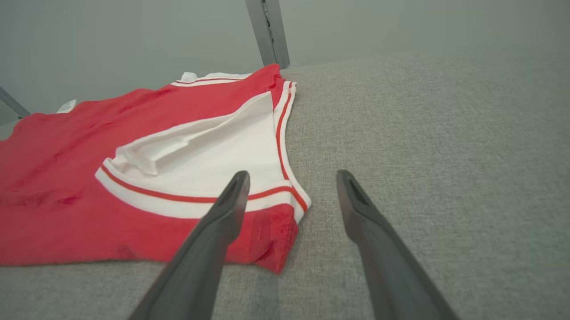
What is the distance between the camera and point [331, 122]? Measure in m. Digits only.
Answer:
0.187
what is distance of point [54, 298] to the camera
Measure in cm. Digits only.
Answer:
12.4
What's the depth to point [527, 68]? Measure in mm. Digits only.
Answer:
200
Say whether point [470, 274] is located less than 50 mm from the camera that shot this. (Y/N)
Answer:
N
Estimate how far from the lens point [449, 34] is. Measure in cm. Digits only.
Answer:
47.6
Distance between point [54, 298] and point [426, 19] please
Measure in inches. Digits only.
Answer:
26.8
